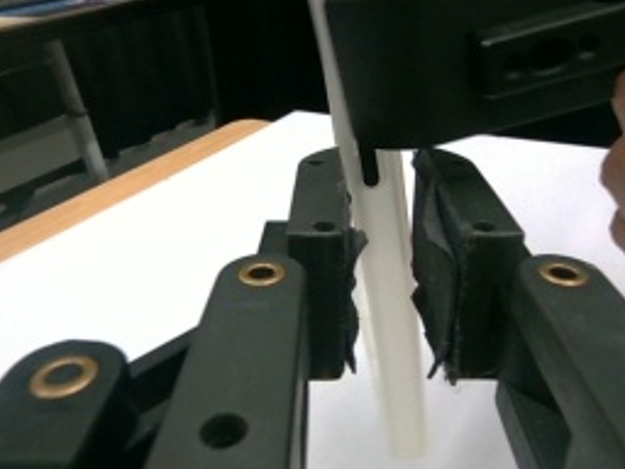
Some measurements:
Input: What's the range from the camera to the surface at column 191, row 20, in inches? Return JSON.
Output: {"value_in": 94.5}
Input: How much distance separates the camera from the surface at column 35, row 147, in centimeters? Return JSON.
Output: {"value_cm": 171.2}
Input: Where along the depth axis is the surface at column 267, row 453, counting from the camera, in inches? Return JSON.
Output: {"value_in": 1.9}
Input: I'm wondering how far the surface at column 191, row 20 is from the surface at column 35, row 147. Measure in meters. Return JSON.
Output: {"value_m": 1.031}
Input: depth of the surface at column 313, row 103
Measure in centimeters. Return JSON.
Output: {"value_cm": 138.4}
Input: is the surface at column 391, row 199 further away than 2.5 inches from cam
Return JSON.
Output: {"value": true}
